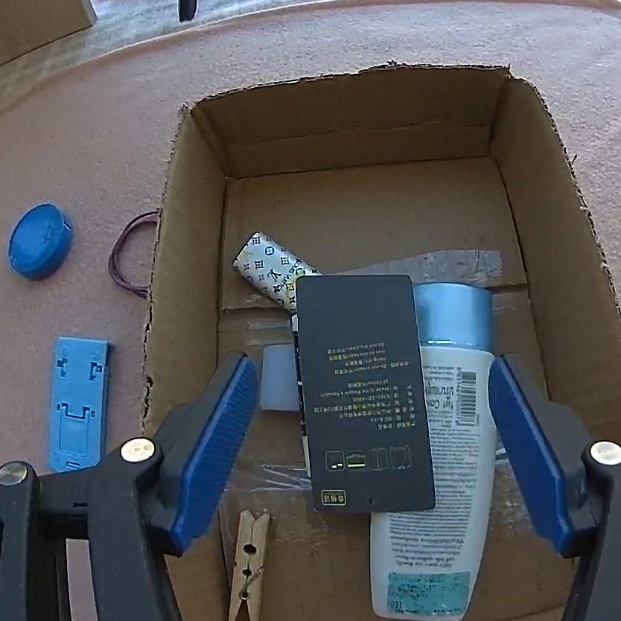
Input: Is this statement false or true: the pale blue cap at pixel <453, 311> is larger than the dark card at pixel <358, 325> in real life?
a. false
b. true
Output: a
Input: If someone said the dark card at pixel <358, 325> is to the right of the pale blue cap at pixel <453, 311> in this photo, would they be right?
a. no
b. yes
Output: a
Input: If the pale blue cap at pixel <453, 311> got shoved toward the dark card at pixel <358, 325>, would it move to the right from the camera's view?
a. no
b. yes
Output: a
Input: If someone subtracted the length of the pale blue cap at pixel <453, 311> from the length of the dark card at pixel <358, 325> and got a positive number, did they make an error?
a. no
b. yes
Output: a
